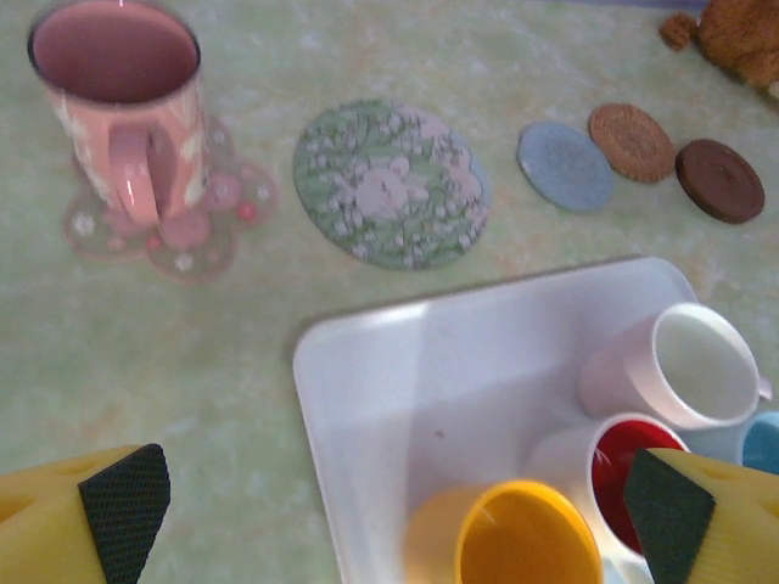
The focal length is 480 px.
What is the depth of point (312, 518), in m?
0.30
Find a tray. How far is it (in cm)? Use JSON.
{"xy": [431, 394], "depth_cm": 35.7}
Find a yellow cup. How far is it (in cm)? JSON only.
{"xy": [513, 532], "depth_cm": 30.4}
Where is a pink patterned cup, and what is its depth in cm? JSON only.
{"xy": [117, 61], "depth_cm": 30.7}
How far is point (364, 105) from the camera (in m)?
0.46
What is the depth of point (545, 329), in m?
0.41
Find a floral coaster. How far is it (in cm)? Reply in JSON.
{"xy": [393, 187], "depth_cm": 42.4}
